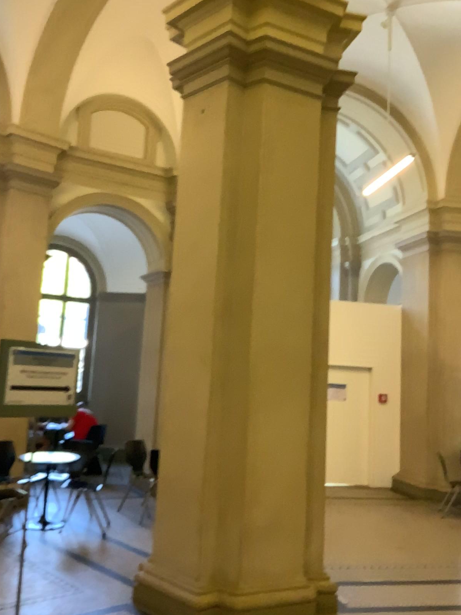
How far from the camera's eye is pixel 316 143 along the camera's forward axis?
16.2 ft

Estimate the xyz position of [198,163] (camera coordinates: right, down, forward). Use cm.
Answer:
(-25, -111, 474)

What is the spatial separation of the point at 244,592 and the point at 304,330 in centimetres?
191

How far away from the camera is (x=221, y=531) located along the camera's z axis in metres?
4.41

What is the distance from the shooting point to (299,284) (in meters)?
4.82

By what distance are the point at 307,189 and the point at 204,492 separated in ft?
7.91

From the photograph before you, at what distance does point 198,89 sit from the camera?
476 cm

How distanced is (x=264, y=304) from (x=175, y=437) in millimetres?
1173

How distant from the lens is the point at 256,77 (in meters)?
4.71

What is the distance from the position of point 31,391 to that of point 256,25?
327cm

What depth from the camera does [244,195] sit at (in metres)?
4.62

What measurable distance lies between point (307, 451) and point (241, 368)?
930 millimetres

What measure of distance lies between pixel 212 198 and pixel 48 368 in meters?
1.90

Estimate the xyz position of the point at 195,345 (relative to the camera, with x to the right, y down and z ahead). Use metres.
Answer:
(-0.26, 0.28, 4.57)

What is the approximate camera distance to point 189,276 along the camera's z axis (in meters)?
4.67

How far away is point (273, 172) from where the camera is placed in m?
4.70

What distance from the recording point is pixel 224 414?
4504 millimetres

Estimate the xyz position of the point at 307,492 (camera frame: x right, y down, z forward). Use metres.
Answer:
(0.59, 1.42, 4.83)
